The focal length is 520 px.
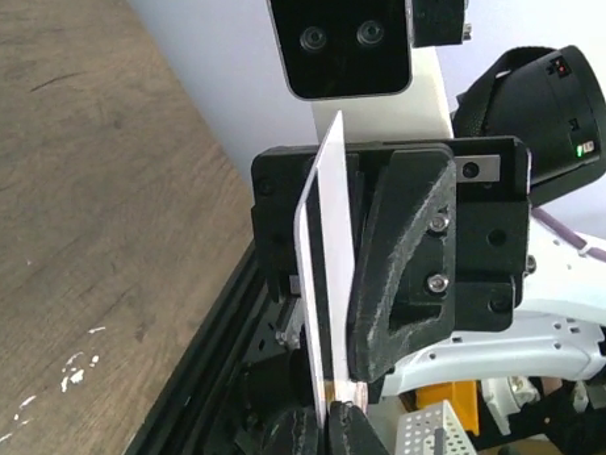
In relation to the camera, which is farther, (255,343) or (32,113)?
(255,343)

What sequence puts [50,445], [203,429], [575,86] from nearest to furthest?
[575,86] → [50,445] → [203,429]

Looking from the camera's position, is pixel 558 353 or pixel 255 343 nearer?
pixel 558 353

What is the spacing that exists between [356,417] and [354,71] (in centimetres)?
11.8

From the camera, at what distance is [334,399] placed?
0.322 feet

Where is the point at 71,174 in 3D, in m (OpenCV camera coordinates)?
(-0.191, -0.044, 0.432)

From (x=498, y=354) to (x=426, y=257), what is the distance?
0.300 metres

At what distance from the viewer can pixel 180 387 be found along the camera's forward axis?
1.446 feet

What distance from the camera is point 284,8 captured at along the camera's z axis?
158 millimetres

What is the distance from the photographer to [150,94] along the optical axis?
0.581m

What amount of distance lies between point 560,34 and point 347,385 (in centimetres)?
60.8

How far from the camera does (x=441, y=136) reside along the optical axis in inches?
7.57

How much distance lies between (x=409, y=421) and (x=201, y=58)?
0.604 metres

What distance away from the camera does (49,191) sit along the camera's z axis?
15.94 inches

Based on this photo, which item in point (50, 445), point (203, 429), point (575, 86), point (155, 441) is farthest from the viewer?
point (203, 429)

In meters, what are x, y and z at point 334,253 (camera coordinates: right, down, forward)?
(0.007, 0.005, 0.108)

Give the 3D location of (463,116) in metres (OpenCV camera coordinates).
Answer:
(0.076, -0.052, 0.242)

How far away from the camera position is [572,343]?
41.2cm

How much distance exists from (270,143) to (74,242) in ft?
1.200

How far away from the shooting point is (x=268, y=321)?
58.7 cm

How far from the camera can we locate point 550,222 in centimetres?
34.3

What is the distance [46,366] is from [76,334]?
35 mm

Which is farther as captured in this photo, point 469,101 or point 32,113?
point 32,113
